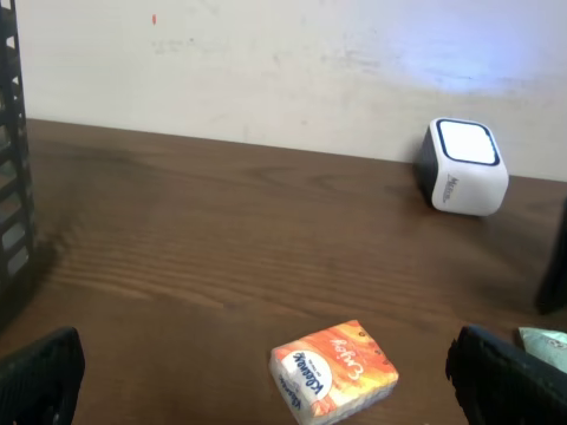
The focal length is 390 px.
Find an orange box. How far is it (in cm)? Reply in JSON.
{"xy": [334, 370], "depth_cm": 24.1}
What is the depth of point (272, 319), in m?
0.312
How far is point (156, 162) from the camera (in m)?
0.521
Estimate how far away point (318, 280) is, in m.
0.358
